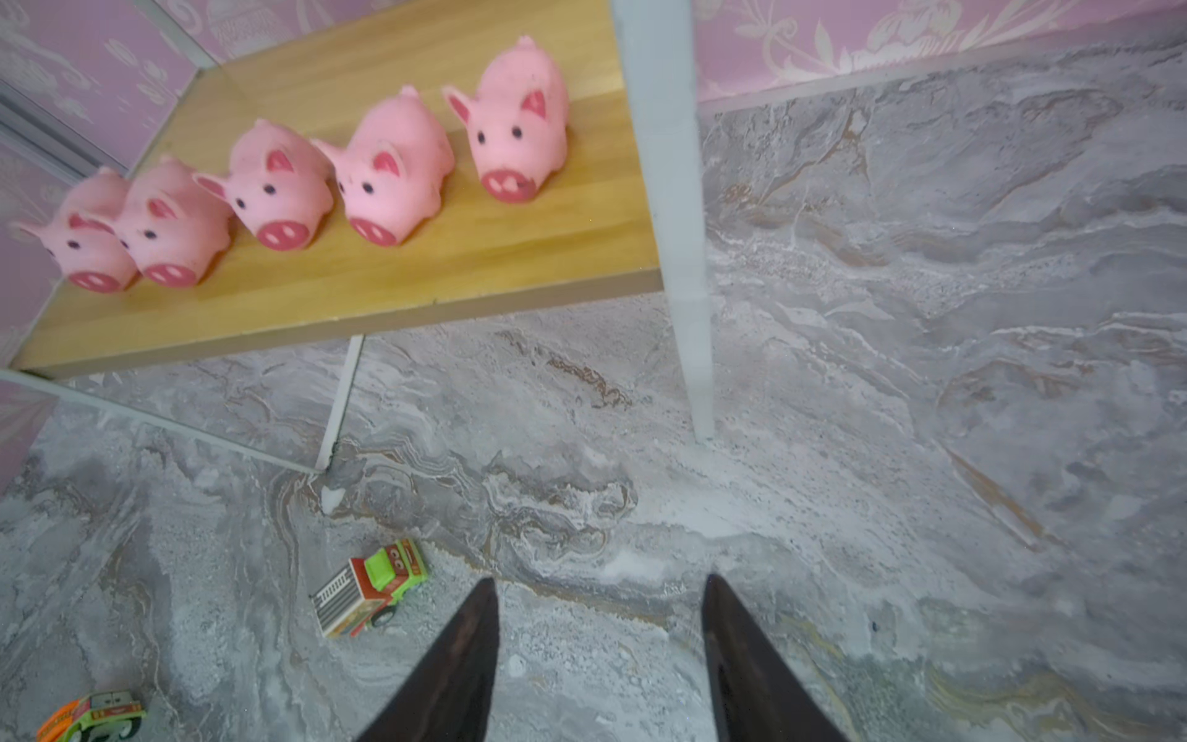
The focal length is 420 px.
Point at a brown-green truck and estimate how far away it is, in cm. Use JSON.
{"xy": [370, 588], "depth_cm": 23.7}
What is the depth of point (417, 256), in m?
0.144
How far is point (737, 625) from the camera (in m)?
0.078
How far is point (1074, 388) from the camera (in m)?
0.221
